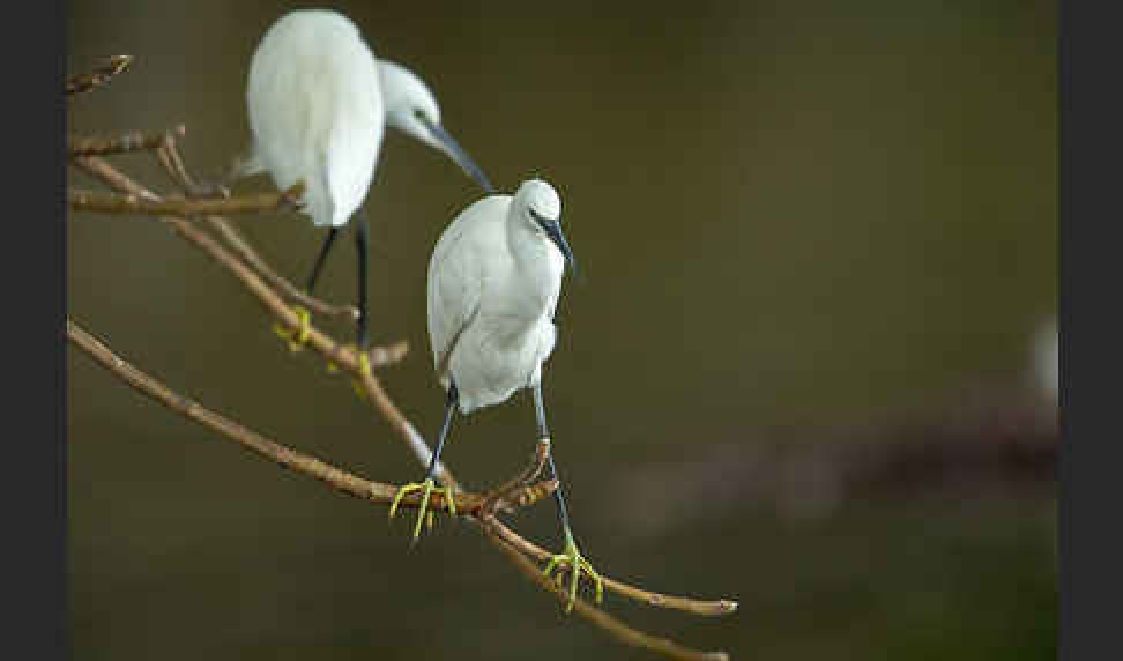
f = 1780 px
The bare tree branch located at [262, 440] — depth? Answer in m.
2.41 metres
